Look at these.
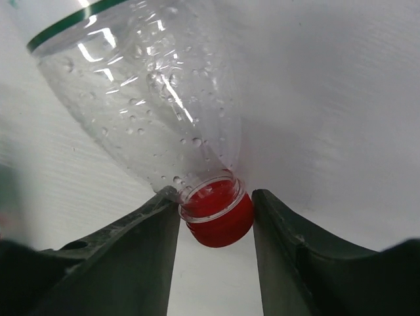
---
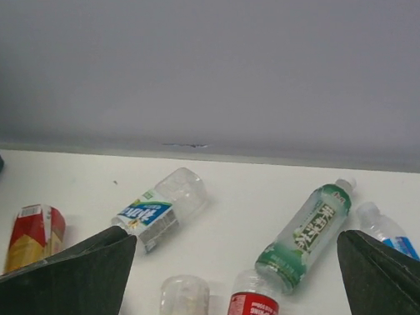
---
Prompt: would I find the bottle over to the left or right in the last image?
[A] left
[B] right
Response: [B]

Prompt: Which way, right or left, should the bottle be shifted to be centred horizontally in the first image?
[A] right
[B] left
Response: [A]

